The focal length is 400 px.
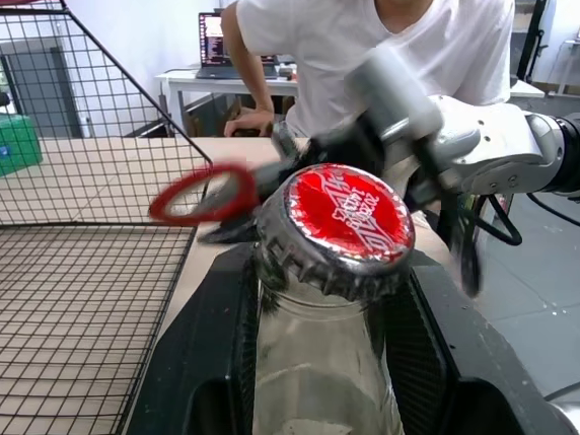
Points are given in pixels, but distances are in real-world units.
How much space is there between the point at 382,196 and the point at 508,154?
0.733ft

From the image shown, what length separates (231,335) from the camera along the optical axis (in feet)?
0.202

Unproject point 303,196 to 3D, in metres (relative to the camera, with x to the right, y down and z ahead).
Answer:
(0.003, -0.004, 0.073)

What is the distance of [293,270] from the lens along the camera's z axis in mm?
69

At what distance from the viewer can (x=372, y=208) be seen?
7.5cm

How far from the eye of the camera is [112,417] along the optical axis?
0.226 metres

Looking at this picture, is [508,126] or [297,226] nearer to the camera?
[297,226]

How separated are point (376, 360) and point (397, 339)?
1.0 centimetres

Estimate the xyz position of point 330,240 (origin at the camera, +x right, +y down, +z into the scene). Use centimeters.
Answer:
(0.7, 0.4, 6.6)

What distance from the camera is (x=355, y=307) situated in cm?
7.4

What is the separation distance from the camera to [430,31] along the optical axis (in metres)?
0.763

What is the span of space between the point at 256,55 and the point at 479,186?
2.414ft

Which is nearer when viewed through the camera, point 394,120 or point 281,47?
point 394,120

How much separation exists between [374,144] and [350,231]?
0.148 metres

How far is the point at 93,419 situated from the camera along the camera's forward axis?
0.739 feet

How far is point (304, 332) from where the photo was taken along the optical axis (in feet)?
0.266

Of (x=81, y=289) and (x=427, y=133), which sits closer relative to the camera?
(x=427, y=133)

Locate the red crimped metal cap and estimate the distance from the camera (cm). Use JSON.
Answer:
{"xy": [349, 214], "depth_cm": 7.2}
